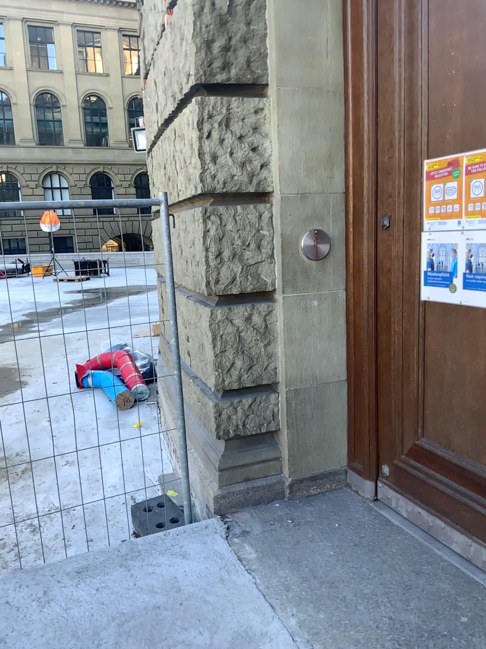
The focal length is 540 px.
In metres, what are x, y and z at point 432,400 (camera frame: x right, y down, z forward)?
(0.88, 0.38, 2.46)

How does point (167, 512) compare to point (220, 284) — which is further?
point (167, 512)

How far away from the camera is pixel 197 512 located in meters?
3.02

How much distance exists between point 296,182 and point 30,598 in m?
2.25

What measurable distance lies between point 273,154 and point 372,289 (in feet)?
2.75

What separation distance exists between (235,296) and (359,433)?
1.03 metres

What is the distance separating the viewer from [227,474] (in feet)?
9.69

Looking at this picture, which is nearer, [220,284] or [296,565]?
[296,565]

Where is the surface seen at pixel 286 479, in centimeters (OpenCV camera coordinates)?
(24, 90, 297)

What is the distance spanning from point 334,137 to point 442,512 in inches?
74.6

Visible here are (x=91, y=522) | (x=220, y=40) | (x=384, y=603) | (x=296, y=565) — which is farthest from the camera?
(x=91, y=522)

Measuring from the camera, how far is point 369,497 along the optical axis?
2885 mm

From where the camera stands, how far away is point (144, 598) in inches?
88.0

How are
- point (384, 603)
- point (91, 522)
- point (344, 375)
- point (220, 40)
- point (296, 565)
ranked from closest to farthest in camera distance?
point (384, 603), point (296, 565), point (220, 40), point (344, 375), point (91, 522)

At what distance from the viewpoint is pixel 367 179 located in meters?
2.66

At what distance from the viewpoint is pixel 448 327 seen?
7.56ft

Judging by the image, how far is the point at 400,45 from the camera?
2.36 m

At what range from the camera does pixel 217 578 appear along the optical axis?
7.62ft

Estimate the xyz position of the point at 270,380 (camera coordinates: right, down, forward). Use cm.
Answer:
(16, 34, 287)

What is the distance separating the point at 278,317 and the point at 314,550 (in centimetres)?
113

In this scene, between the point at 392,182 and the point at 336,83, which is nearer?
the point at 392,182

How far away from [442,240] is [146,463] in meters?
2.97

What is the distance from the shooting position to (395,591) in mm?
2172
